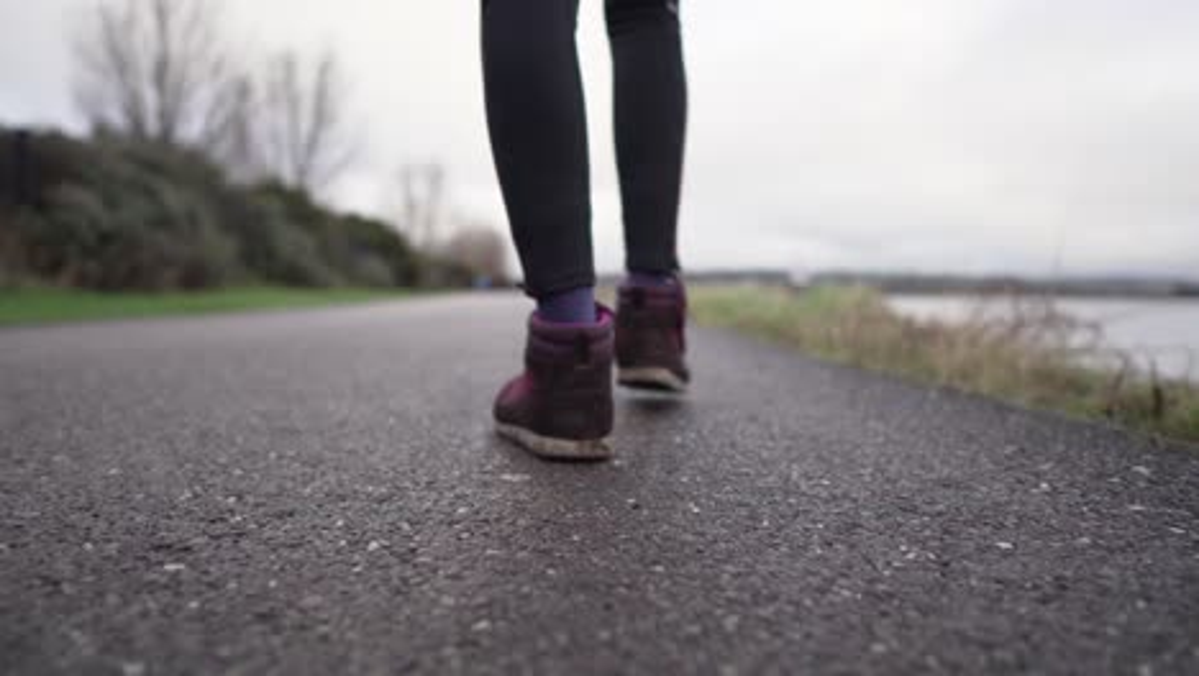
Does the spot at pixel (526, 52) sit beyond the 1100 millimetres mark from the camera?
No.
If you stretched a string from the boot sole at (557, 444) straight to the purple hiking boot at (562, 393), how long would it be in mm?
Approximately 50 millimetres.
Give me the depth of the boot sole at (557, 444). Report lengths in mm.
Approximately 771 millimetres.
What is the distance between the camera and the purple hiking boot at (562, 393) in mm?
Approximately 763 millimetres.
